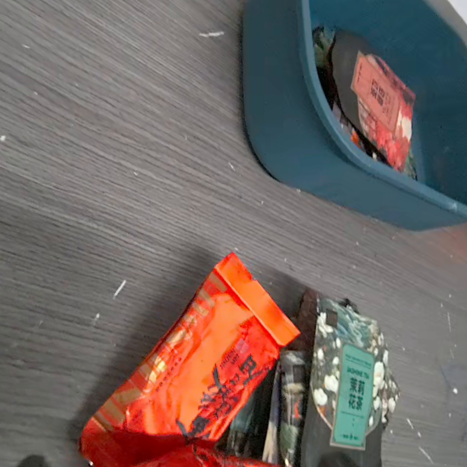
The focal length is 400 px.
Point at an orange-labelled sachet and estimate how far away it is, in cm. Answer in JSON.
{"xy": [177, 402], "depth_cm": 17.7}
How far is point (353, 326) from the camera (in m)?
0.227
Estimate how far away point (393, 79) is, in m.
0.306
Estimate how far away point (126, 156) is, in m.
0.211
